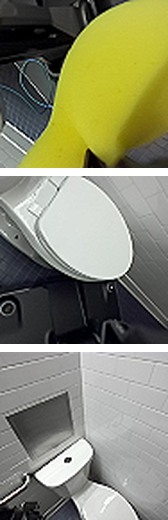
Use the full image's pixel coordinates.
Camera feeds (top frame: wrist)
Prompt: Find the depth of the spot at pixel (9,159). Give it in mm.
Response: Somewhere near 994 mm.

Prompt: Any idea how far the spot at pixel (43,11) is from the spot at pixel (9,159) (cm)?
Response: Around 103.9 cm.

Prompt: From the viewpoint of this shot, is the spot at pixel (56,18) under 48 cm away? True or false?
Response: True.

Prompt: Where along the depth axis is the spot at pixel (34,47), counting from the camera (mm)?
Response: That's 266 mm.

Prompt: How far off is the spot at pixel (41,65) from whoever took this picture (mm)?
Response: Depth: 549 mm.

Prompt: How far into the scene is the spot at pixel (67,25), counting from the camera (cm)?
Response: It's about 33.3 cm away.

